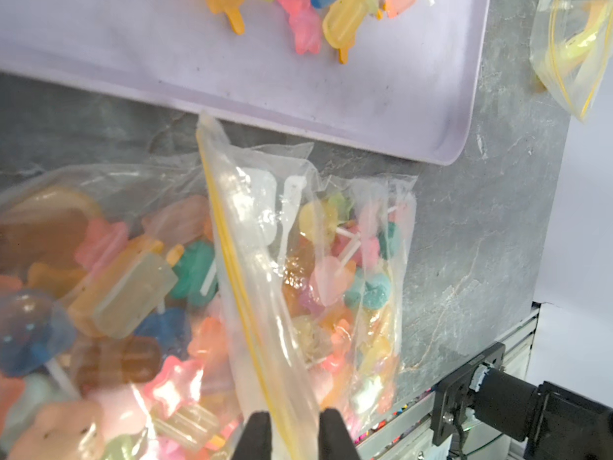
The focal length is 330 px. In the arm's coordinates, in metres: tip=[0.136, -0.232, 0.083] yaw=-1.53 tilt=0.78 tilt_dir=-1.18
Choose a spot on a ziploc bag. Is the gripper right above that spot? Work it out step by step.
Ziploc bag: at (594, 8)
Where the gripper would land: (213, 367)
Offset right in the picture: about 0.382 m
Offset up in the picture: about 0.198 m
Picture right, in the arm's axes = (cos(yaw), sin(yaw)) = (cos(-1.53), sin(-1.53)) = (0.041, -0.999)
Picture up, in the arm's axes = (-sin(yaw), cos(yaw)) = (0.999, 0.041)
Move = offset right * picture right + offset up * picture up = 0.382 * (0.041, -0.999) + 0.198 * (0.999, 0.041) = (0.213, -0.373) m
Target = tip + move = (0.136, -0.232) + (0.213, -0.373) = (0.349, -0.605) m
Distance to move = sqrt(0.213^2 + (-0.373)^2) = 0.430 m
Lined up (within 0.02 m)? 0.430 >= 0.02, so no
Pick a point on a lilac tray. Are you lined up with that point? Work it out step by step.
Lilac tray: at (101, 20)
Where the gripper would land: (213, 367)
Offset right in the picture: about -0.020 m
Offset up in the picture: about 0.110 m
Picture right, in the arm's axes = (cos(yaw), sin(yaw)) = (cos(-1.53), sin(-1.53)) = (0.041, -0.999)
Picture up, in the arm's axes = (-sin(yaw), cos(yaw)) = (0.999, 0.041)
Move = offset right * picture right + offset up * picture up = -0.020 * (0.041, -0.999) + 0.110 * (0.999, 0.041) = (0.109, 0.024) m
Target = tip + move = (0.136, -0.232) + (0.109, 0.024) = (0.245, -0.208) m
Distance to move = sqrt(0.109^2 + 0.024^2) = 0.112 m
Lined up (within 0.02 m)? 0.112 >= 0.02, so no
